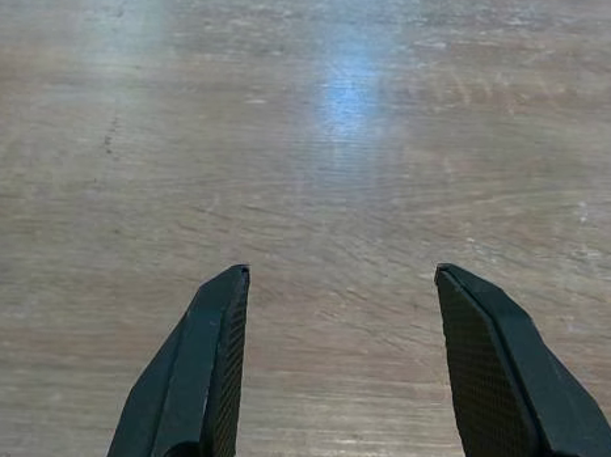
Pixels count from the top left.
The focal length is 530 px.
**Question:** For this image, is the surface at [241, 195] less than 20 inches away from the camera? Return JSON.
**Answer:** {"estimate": true}

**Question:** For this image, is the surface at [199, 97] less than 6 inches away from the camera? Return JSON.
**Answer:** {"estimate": false}

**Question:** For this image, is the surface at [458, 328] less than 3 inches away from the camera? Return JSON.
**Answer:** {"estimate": false}

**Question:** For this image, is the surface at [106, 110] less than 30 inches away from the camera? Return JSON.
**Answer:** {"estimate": true}

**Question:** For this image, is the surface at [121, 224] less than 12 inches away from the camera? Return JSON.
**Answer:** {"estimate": true}

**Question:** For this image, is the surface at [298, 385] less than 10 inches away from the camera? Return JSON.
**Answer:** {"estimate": true}

